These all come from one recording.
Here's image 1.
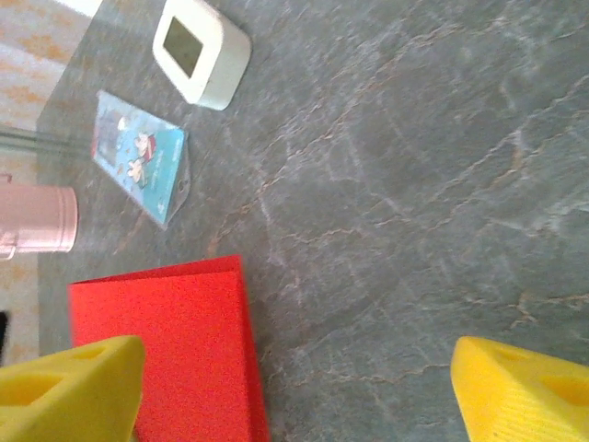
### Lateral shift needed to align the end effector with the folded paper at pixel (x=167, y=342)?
6.9 centimeters left

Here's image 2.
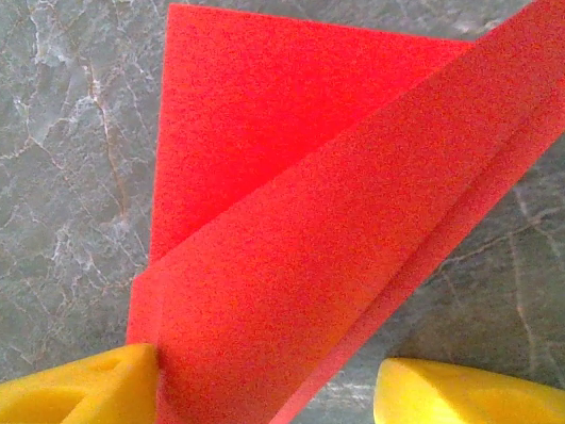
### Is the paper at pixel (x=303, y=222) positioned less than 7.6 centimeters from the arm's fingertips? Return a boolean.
true

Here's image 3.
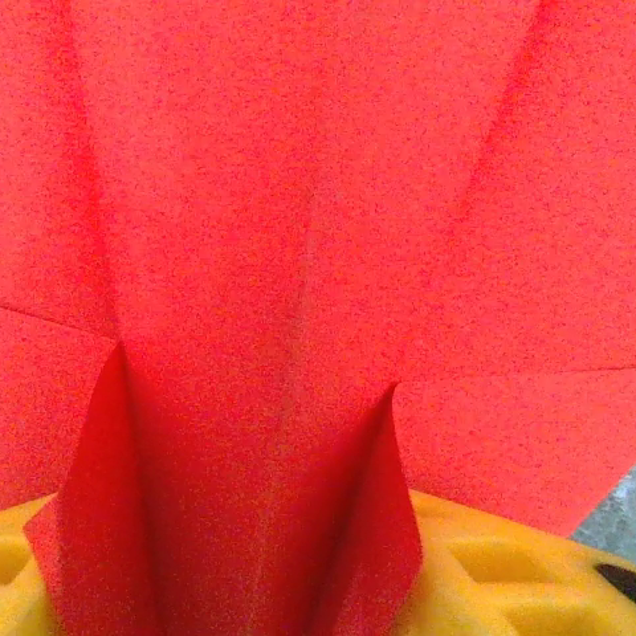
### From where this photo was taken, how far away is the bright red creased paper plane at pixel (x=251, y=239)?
6.7 centimeters

